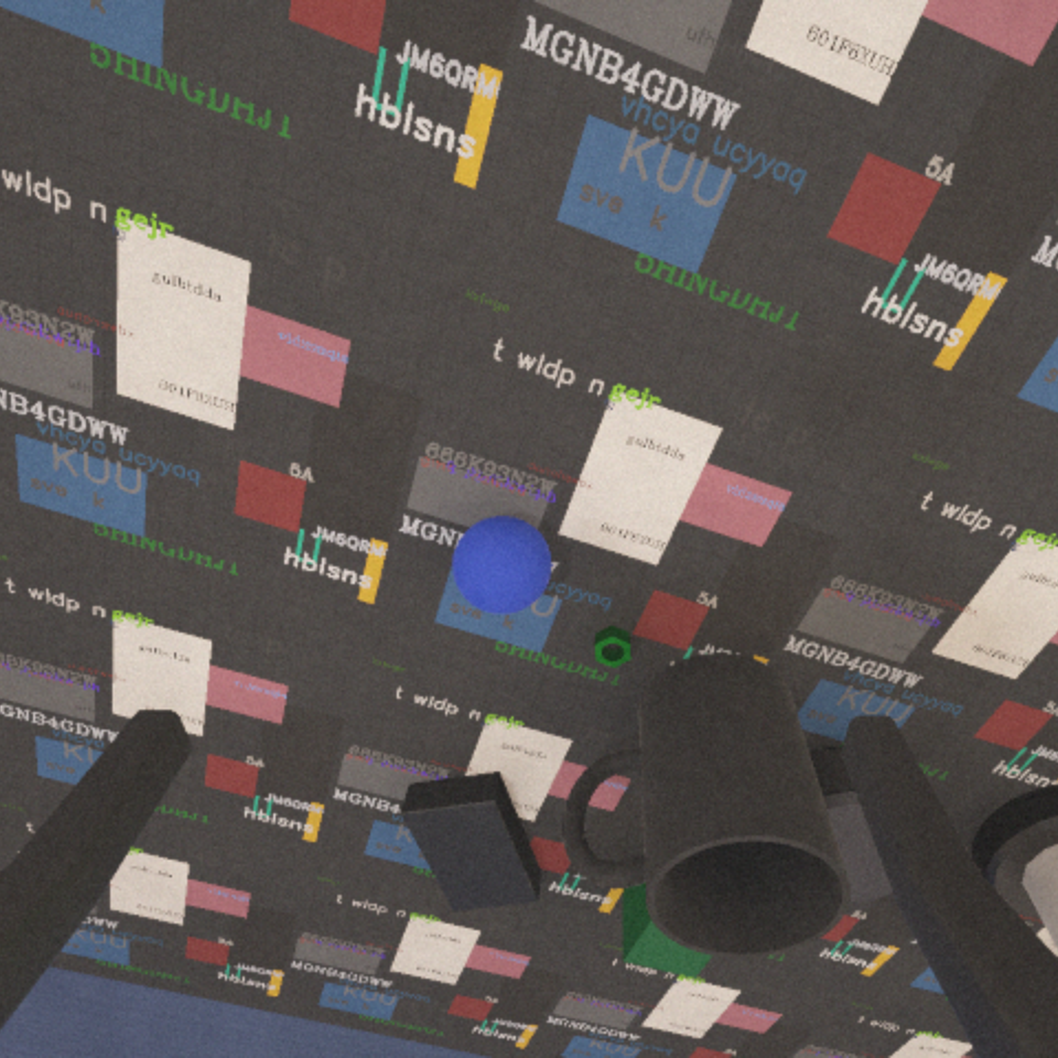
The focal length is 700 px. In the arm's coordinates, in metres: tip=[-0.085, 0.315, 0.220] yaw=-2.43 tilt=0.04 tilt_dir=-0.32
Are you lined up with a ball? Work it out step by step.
Ball: at (501, 565)
Going straight down, the gripper lands at: (574, 364)
Gap right in the image: about -0.027 m
Gap up in the image: about -0.067 m
Image right, in the arm's axes = (cos(yaw), sin(yaw)) = (cos(-2.43), sin(-2.43)) = (-0.757, -0.653)
Image up, in the arm's axes = (-sin(yaw), cos(yaw)) = (0.653, -0.757)
Move = gap right * image right + gap up * image up = -0.027 * (-0.757, -0.653) + (-0.067) * (0.653, -0.757) = (-0.023, 0.068) m
Target = tip + move = (-0.085, 0.315) + (-0.023, 0.068) = (-0.108, 0.383) m
Distance to move = sqrt((-0.023)^2 + 0.068^2) = 0.072 m
Lined up (within 0.02 m)? 0.072 >= 0.02, so no
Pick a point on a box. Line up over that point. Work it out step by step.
Box: at (472, 840)
Going straight down, the gripper lands at: (574, 364)
Gap right in the image: about -0.054 m
Gap up in the image: about -0.251 m
Image right, in the arm's axes = (cos(yaw), sin(yaw)) = (cos(-2.43), sin(-2.43)) = (-0.757, -0.653)
Image up, in the arm's axes = (-sin(yaw), cos(yaw)) = (0.653, -0.757)
Move = gap right * image right + gap up * image up = -0.054 * (-0.757, -0.653) + (-0.251) * (0.653, -0.757) = (-0.123, 0.225) m
Target = tip + move = (-0.085, 0.315) + (-0.123, 0.225) = (-0.208, 0.540) m
Distance to move = sqrt((-0.123)^2 + 0.225^2) = 0.256 m
Already lined up (within 0.02 m)? 0.256 >= 0.02, so no
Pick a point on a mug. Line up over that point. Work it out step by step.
Mug: at (713, 794)
Going straight down, the gripper lands at: (574, 364)
Gap right in the image: about 0.055 m
Gap up in the image: about -0.138 m
Image right, in the arm's axes = (cos(yaw), sin(yaw)) = (cos(-2.43), sin(-2.43)) = (-0.757, -0.653)
Image up, in the arm's axes = (-sin(yaw), cos(yaw)) = (0.653, -0.757)
Move = gap right * image right + gap up * image up = 0.055 * (-0.757, -0.653) + (-0.138) * (0.653, -0.757) = (-0.132, 0.069) m
Target = tip + move = (-0.085, 0.315) + (-0.132, 0.069) = (-0.217, 0.384) m
Distance to move = sqrt((-0.132)^2 + 0.069^2) = 0.149 m
Already lined up (within 0.02 m)? 0.149 >= 0.02, so no
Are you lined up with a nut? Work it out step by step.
Nut: at (613, 638)
Going straight down, the gripper lands at: (574, 364)
Gap right in the image: about 0.018 m
Gap up in the image: about -0.122 m
Image right, in the arm's axes = (cos(yaw), sin(yaw)) = (cos(-2.43), sin(-2.43)) = (-0.757, -0.653)
Image up, in the arm's axes = (-sin(yaw), cos(yaw)) = (0.653, -0.757)
Move = gap right * image right + gap up * image up = 0.018 * (-0.757, -0.653) + (-0.122) * (0.653, -0.757) = (-0.093, 0.081) m
Target = tip + move = (-0.085, 0.315) + (-0.093, 0.081) = (-0.178, 0.396) m
Distance to move = sqrt((-0.093)^2 + 0.081^2) = 0.123 m
Lined up (within 0.02 m)? 0.123 >= 0.02, so no
